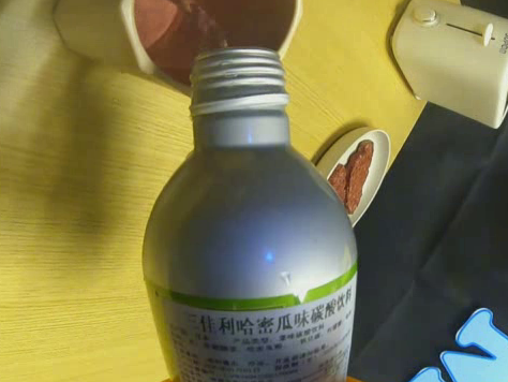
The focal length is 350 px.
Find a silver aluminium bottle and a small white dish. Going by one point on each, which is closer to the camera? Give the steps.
Silver aluminium bottle: at (251, 272), depth ≈ 7.8 cm
Small white dish: at (377, 159), depth ≈ 52.8 cm
Depths: 7.8 < 52.8
Closer: silver aluminium bottle
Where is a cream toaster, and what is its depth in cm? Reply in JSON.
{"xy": [458, 58], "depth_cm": 30.3}
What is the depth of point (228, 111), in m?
0.081
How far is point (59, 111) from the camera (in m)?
0.186
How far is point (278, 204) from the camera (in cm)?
8.0
